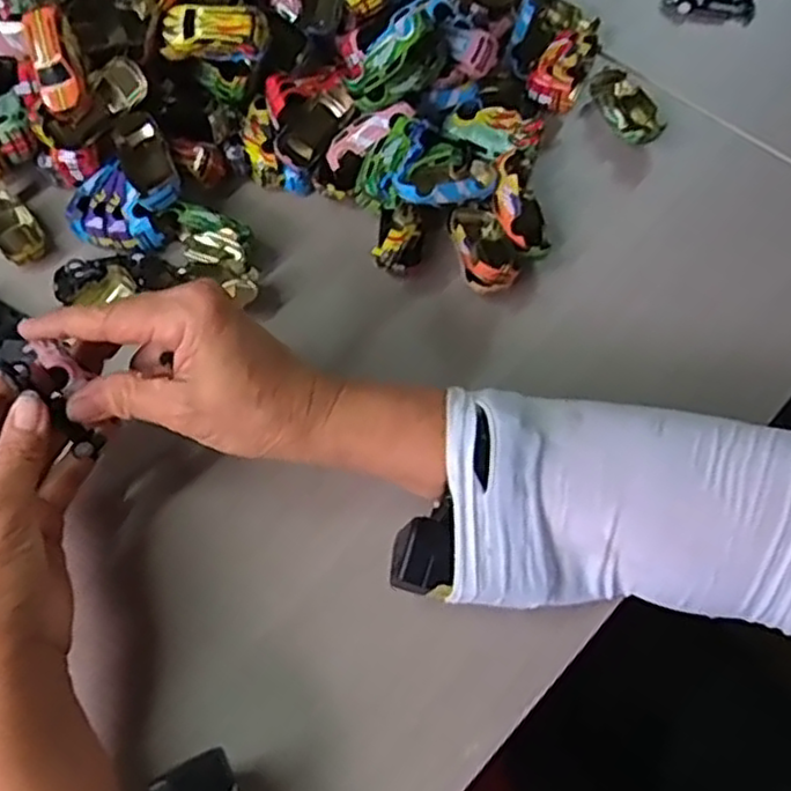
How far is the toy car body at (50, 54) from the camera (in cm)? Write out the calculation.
Edge pixels: (40, 6), (69, 113)
Actual size: about 6.4 cm
Apparent size = sqrt((69 - 40)^2 + (113 - 6)^2) = 111 px
Focal length: about 780 px
Distance = focal length * actual size / apparent size = 780 * 6.4 / 111 = 45.0 cm
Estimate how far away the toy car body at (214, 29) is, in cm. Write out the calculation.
Edge pixels: (160, 32), (268, 32)
Actual size: about 6.6 cm
Apparent size = 268 - 160 = 108 px
Distance = focal length * actual size / apparent size = 780 * 6.6 / 108 = 47.7 cm
